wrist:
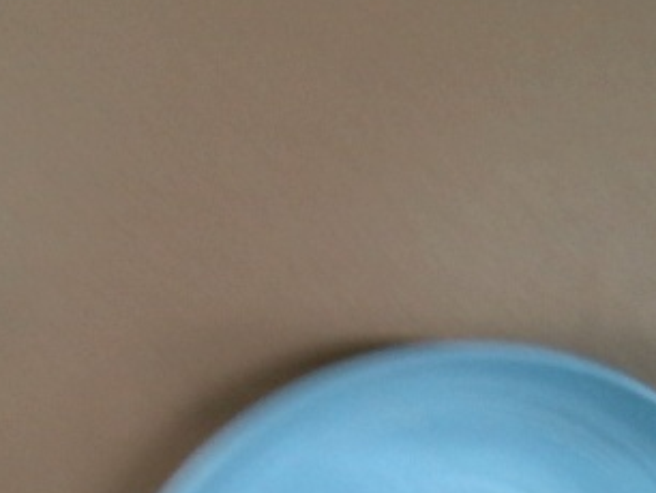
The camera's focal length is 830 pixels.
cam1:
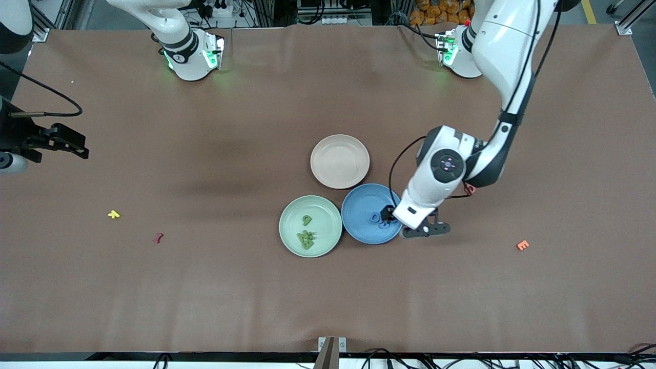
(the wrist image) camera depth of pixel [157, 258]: 0.225 m
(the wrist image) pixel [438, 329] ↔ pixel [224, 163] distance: 0.076 m
